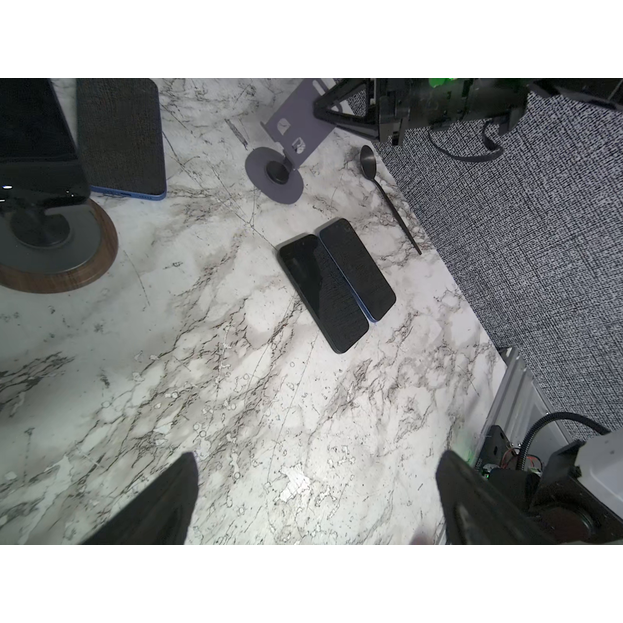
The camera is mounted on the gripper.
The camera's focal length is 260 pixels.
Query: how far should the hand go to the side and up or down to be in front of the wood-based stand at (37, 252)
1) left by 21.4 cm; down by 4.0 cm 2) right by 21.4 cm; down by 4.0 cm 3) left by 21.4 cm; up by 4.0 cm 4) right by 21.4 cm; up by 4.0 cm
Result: 3)
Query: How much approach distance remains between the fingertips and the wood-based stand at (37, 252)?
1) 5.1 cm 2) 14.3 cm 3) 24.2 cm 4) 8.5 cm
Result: 2)
